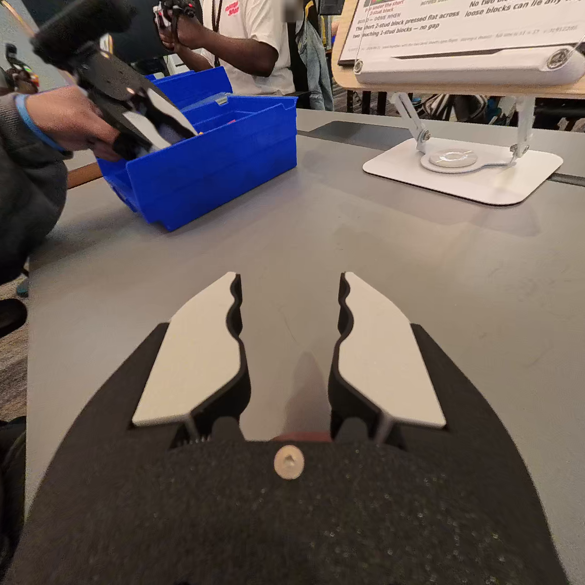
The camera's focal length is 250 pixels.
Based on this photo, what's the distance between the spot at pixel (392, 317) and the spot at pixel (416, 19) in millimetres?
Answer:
353 mm
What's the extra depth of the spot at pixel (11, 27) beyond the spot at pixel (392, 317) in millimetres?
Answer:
2760 mm
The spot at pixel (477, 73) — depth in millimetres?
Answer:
221 mm
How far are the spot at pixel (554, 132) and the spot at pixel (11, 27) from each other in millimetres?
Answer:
5253 mm
